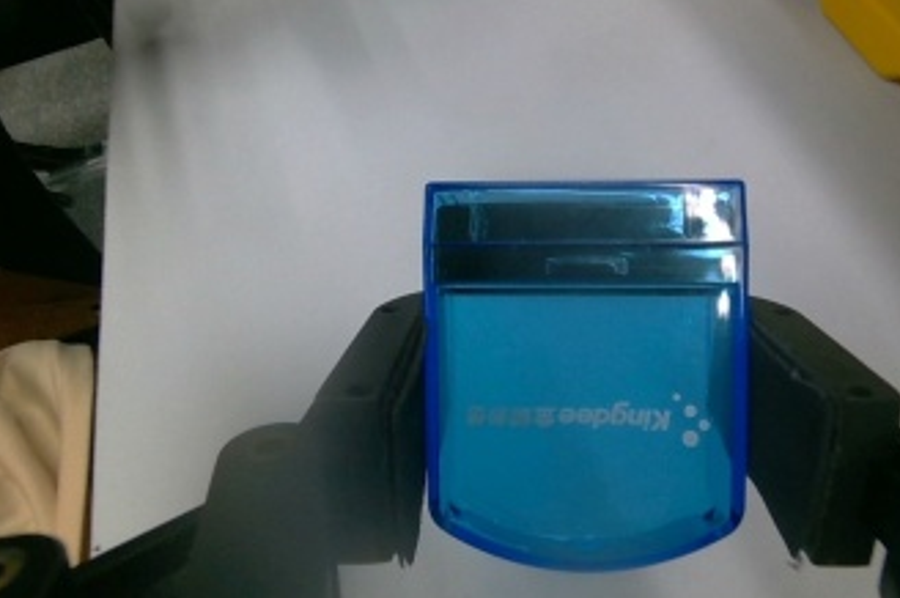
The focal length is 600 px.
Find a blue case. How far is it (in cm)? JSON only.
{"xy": [588, 300], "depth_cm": 8.4}
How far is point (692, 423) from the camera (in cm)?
8.3
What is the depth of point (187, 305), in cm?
24.3
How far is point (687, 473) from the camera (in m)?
0.082
